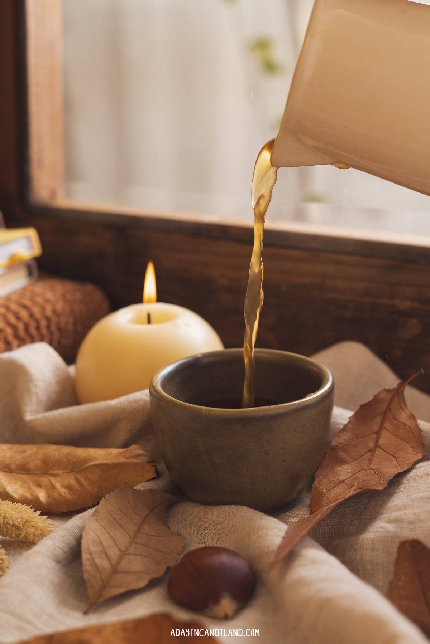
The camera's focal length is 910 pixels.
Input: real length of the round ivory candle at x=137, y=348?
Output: around 75 millimeters
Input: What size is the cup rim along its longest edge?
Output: around 80 millimeters
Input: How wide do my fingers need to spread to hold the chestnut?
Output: around 33 millimeters
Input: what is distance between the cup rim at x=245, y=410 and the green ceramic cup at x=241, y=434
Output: around 10 millimeters
